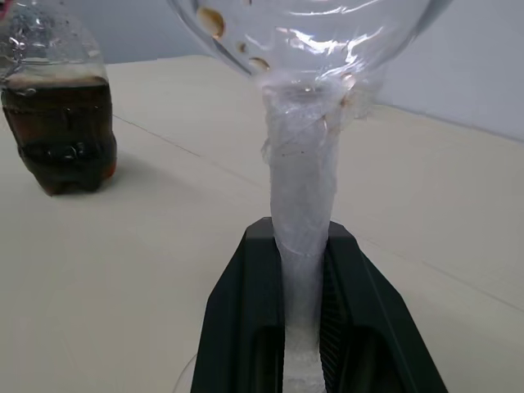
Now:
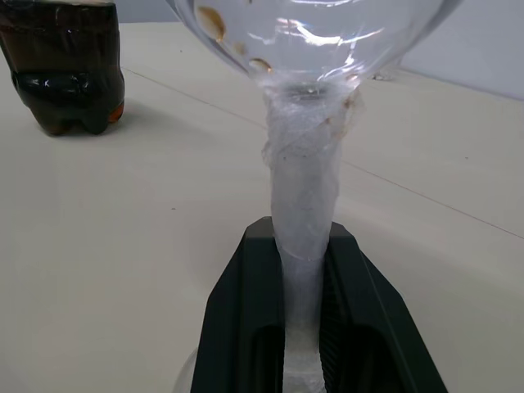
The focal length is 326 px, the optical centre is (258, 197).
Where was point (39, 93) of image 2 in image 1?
[41, 161]
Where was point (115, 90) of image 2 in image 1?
[108, 152]
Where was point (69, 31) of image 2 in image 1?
[67, 109]
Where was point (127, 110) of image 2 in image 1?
[118, 166]
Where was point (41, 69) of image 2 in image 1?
[43, 142]
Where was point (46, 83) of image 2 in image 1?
[47, 153]
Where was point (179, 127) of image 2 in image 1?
[166, 180]
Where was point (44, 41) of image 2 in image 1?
[46, 119]
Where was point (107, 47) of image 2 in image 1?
[100, 118]
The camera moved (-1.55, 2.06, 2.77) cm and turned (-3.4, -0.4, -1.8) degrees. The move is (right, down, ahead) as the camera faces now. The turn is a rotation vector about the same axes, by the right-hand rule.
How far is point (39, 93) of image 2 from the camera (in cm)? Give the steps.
Match in image 1: (41, 161)
Lens distortion: small
Without the rotation = (41, 161) rotated by (3.4, 0.4, 1.8) degrees = (44, 135)
Shift in y = 135 - 93 = 42 px
Pixels from centre = 135 - 197 = -62 px
Depth = (focal length * move down - pixels from centre * move ahead) / shift = (326 * 2.06 - (-62) * 2.77) / 42 = (671.56 - (-171.74)) / 42 = 843.3 / 42 = 20.1 cm
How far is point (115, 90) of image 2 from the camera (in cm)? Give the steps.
Match in image 1: (108, 152)
Lens distortion: small
Without the rotation = (108, 152) rotated by (3.4, 0.4, 1.8) degrees = (111, 128)
Shift in y = 128 - 90 = 38 px
Pixels from centre = 128 - 197 = -69 px
Depth = (focal length * move down - pixels from centre * move ahead) / shift = (326 * 2.06 - (-69) * 2.77) / 38 = (671.56 - (-191.13)) / 38 = 862.69 / 38 = 22.7 cm
